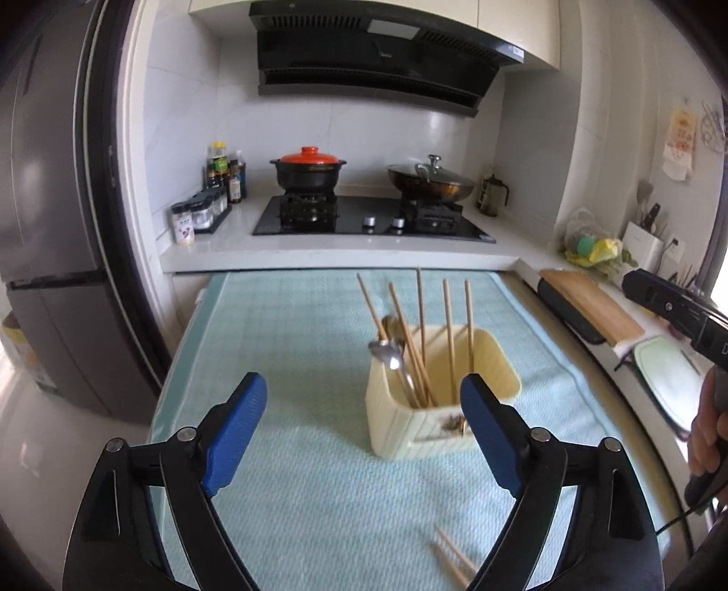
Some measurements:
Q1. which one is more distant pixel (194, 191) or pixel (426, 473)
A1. Pixel (194, 191)

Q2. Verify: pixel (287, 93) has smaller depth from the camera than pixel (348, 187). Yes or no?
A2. Yes

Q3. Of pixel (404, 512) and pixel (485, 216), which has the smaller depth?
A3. Pixel (404, 512)

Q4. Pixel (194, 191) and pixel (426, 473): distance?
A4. 101.9 cm

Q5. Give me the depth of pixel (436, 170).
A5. 87.3 cm

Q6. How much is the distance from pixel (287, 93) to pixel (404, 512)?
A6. 120.8 cm

